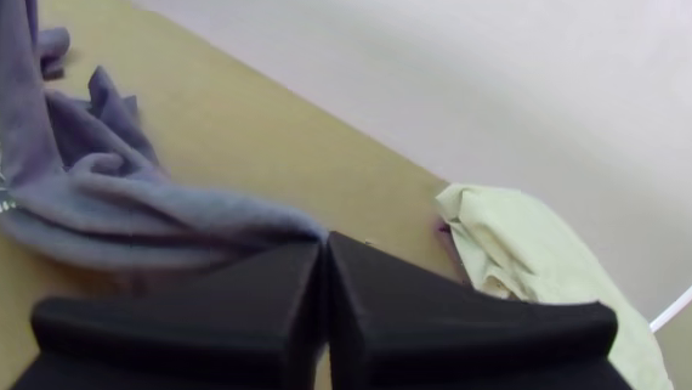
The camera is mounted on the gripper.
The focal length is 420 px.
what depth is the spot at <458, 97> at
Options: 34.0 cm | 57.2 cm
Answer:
57.2 cm
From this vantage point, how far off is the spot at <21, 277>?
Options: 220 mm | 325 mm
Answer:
220 mm
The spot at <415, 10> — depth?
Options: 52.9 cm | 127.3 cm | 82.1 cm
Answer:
52.9 cm
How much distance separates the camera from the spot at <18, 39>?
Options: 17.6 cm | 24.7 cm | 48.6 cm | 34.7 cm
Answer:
17.6 cm
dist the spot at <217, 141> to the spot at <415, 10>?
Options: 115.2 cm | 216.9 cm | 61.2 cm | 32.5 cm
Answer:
32.5 cm
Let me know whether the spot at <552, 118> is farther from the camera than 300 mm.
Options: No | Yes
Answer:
Yes
